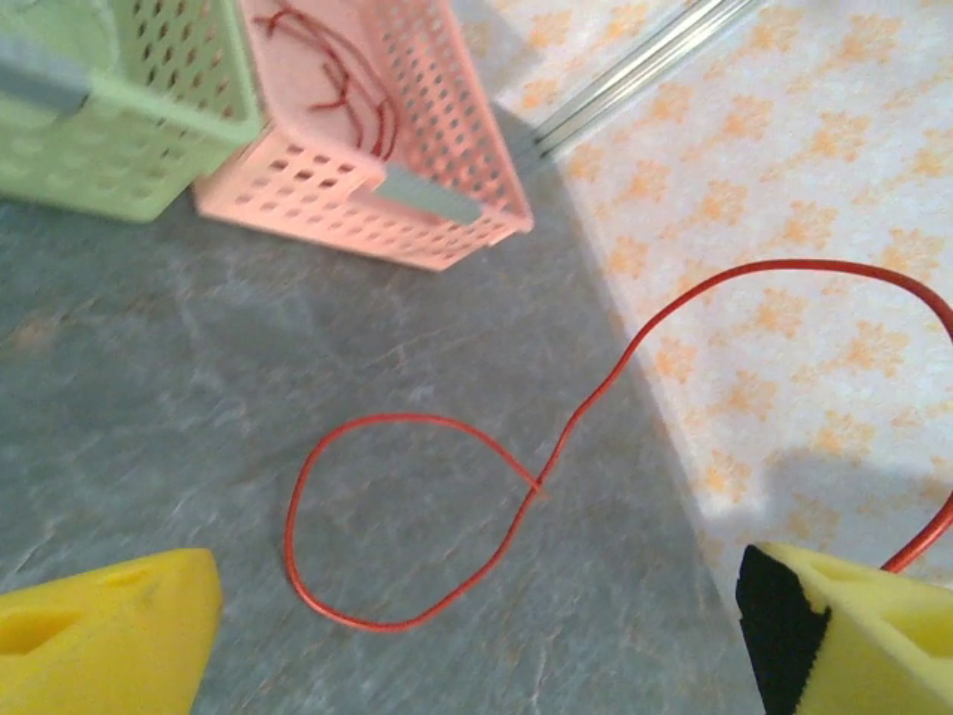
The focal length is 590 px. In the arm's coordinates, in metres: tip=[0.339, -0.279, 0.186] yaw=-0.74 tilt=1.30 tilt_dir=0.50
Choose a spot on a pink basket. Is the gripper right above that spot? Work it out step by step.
Pink basket: at (387, 210)
Where the gripper would land: (66, 703)
Offset right in the image: about 0.051 m
Offset up in the image: about 0.248 m
Image right, in the arm's axes = (cos(yaw), sin(yaw)) = (cos(-0.74), sin(-0.74)) = (0.738, -0.674)
Image up, in the arm's axes = (-sin(yaw), cos(yaw)) = (0.674, 0.738)
Move = offset right * image right + offset up * image up = 0.051 * (0.738, -0.674) + 0.248 * (0.674, 0.738) = (0.205, 0.149) m
Target = tip + move = (0.339, -0.279) + (0.205, 0.149) = (0.544, -0.130) m
Distance to move = sqrt(0.205^2 + 0.149^2) = 0.253 m
Lined up (within 0.02 m)? 0.253 >= 0.02, so no
